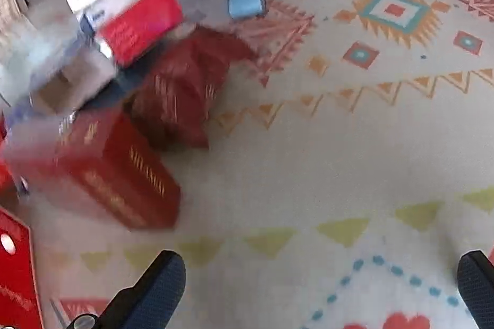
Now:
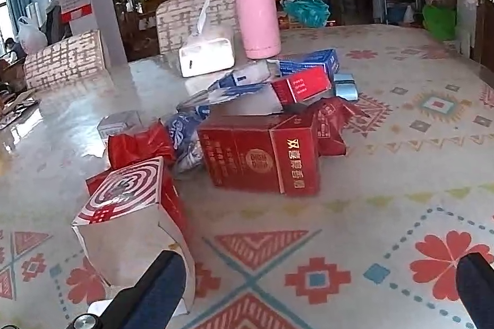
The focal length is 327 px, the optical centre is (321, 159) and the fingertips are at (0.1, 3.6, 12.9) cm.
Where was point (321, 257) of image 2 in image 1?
out of view
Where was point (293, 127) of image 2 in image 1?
[82, 148]
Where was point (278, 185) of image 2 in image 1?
[113, 219]
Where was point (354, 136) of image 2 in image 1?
[245, 85]
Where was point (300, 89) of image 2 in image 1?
[128, 40]
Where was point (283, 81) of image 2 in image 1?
[108, 29]
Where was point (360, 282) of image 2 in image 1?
out of view
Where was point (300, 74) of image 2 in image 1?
[121, 16]
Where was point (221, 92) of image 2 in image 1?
[65, 49]
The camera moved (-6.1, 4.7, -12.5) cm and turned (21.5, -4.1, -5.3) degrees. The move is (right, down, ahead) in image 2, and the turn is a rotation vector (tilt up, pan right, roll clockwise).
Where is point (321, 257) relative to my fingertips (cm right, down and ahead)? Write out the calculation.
Match in image 1: out of view, so can't triangulate
Depth by eye: about 19.8 cm
Right of the camera: about 0.0 cm
Down from the camera: about 6.2 cm
Offset = (right, down, depth) - fingertips = (0.0, 6.2, 19.8) - (0.1, 3.6, 12.9) = (-0.1, 2.6, 6.9) cm
Would closing now pinch that exact spot? no
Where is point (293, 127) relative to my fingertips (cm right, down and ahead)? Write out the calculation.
Match in image 1: (82, 148)
Lens distortion: too large to triangulate
Depth by eye: about 22.1 cm
Right of the camera = (x - centre x) * depth / focal length = (293 - 321) * 22.1 / 327 = -1.9 cm
Down from the camera = (y - centre y) * depth / focal length = (127 - 159) * 22.1 / 327 = -2.2 cm
Offset = (right, down, depth) - fingertips = (-1.9, -2.2, 22.1) - (0.1, 3.6, 12.9) = (-2.0, -5.8, 9.2) cm
Would closing now pinch that exact spot? no
